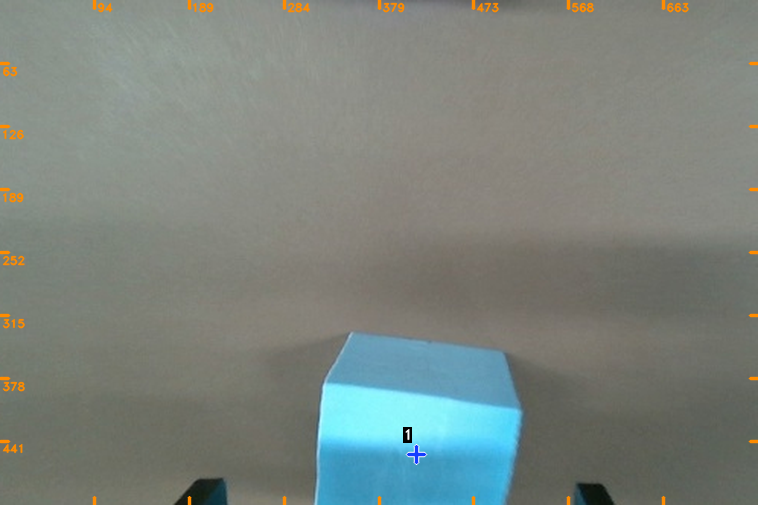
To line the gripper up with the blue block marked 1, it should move 0.002m right and 0.007m up.
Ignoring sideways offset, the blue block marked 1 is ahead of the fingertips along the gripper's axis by 0.012m.
